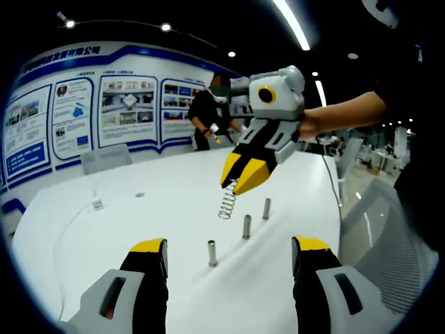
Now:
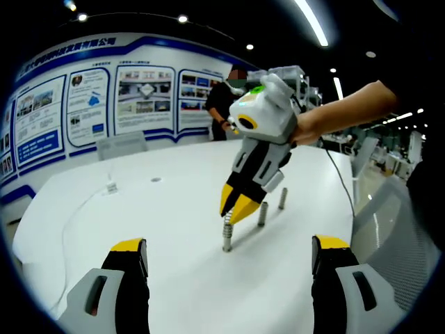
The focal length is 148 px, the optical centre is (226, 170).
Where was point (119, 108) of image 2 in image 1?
[103, 119]
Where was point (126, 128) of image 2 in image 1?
[110, 140]
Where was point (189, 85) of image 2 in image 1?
[171, 94]
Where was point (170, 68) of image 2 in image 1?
[153, 78]
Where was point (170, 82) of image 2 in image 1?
[152, 92]
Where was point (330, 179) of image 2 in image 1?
[316, 183]
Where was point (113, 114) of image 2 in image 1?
[97, 126]
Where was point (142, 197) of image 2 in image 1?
[128, 214]
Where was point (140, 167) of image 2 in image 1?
[124, 181]
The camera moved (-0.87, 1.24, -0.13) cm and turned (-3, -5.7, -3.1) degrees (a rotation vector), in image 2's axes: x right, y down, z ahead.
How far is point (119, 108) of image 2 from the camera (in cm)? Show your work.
Match in image 1: (103, 119)
Lens distortion: too large to triangulate
Depth ≈ 148.6 cm
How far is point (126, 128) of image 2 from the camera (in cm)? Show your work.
Match in image 1: (110, 140)
Lens distortion: too large to triangulate
Depth ≈ 166.6 cm
